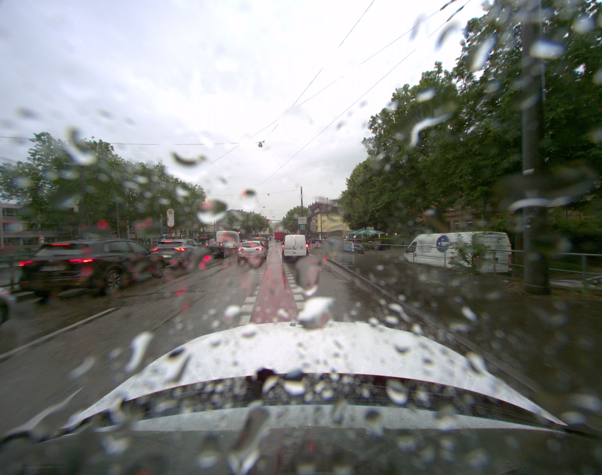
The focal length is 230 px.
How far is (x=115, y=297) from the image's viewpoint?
6221 mm

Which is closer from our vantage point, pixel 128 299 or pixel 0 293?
pixel 0 293

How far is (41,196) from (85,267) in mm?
46407

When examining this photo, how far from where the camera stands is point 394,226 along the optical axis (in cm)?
2605

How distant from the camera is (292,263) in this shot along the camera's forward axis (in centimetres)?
1381

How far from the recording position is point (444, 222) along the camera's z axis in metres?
36.7

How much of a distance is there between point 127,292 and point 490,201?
1741 centimetres

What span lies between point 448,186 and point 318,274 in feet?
48.4

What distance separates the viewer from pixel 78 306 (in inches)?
219

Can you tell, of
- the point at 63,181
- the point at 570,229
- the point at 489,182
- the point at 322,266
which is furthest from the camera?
the point at 63,181

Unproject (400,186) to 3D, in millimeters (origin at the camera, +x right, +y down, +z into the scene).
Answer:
(9378, -4823, 22053)

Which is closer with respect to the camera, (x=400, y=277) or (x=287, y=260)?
(x=400, y=277)

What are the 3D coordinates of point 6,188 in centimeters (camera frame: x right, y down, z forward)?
(-4402, -689, 3317)

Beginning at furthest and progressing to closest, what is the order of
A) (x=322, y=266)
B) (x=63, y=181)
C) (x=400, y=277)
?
(x=63, y=181), (x=322, y=266), (x=400, y=277)

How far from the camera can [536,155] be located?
5072 millimetres

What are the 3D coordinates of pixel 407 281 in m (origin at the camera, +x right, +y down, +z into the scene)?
(3.14, 1.36, 6.90)

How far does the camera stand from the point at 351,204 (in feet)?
167

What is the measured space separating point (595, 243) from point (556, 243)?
2.19 m

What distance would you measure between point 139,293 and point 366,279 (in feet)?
23.3

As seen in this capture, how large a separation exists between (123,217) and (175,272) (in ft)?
215

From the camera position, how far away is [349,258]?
65.9 feet

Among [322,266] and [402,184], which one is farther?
[402,184]

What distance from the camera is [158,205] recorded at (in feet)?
157
